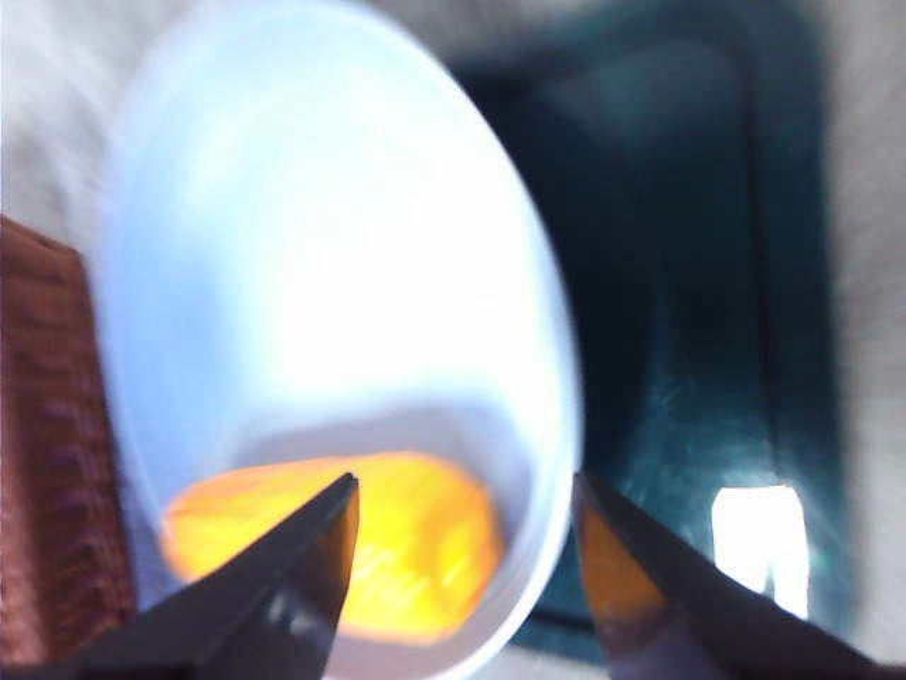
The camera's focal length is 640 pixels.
Q: Based on the wrist camera, what up or down move of the end effector aligns it with the corn near (411, 547)?
A: 30 millimetres down
Q: Looking down the gripper's axis, how far ahead of the tips is the corn near (411, 547)?
A: 21 millimetres
Q: With respect to the gripper, is the corn near (411, 547) located on the left or on the right?
A: left
